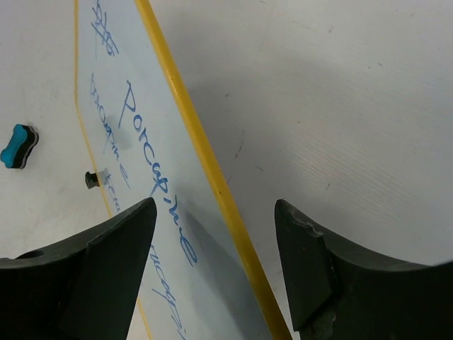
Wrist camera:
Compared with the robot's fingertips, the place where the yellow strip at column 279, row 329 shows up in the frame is lower.
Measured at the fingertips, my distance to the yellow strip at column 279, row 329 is 0.066 m.
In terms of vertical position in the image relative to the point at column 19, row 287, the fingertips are further up.
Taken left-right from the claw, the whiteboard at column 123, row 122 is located 0.075 m to the left.
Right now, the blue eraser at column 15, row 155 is 0.448 m from the gripper tips.
